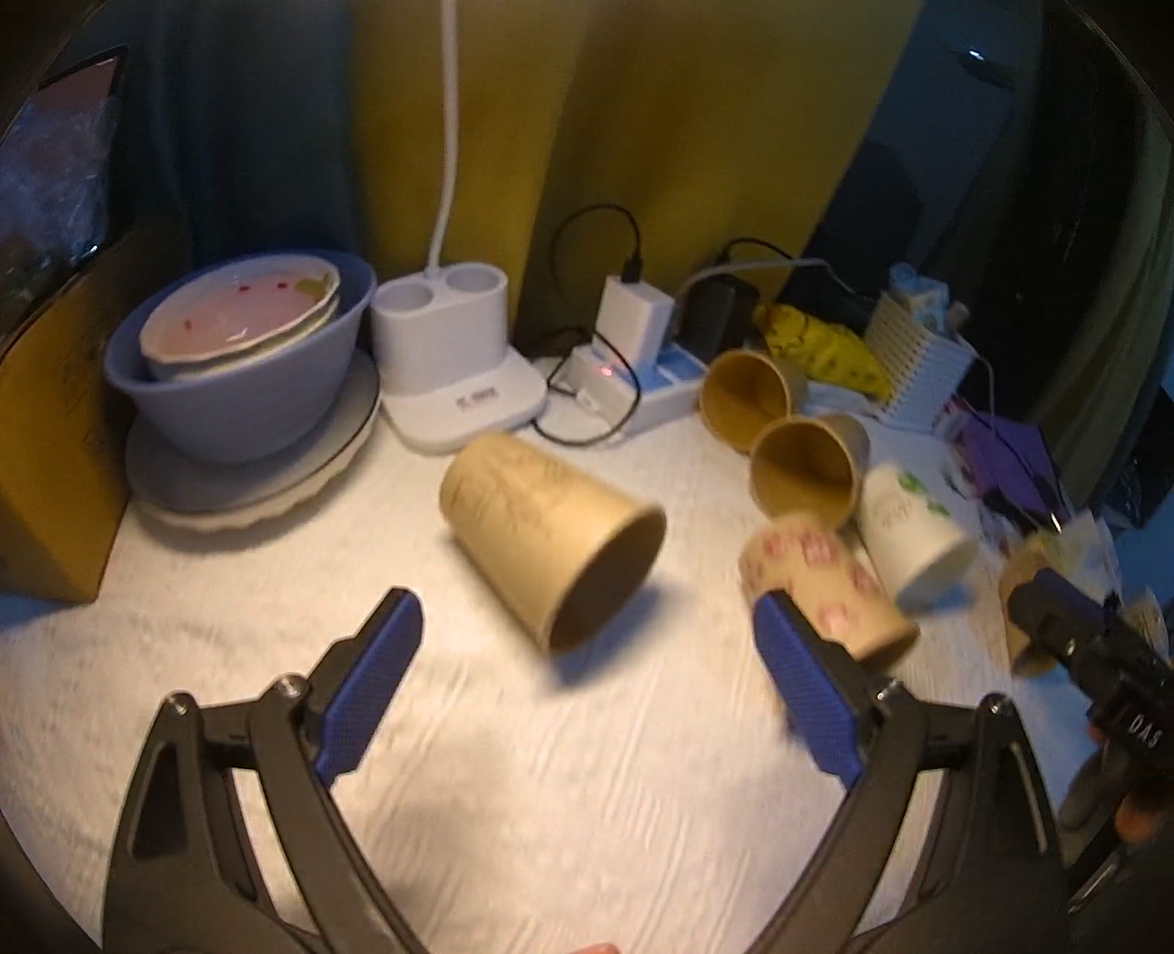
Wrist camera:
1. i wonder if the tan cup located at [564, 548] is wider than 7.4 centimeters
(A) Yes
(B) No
B
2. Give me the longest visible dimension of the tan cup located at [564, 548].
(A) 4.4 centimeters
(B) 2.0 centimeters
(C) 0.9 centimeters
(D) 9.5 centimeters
D
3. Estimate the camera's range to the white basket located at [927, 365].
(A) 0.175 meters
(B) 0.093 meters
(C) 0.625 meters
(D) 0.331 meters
D
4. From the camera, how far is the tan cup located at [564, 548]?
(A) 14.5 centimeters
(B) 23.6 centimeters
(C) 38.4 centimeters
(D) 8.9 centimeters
A
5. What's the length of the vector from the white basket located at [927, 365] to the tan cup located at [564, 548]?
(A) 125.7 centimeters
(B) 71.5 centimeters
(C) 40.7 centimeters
C
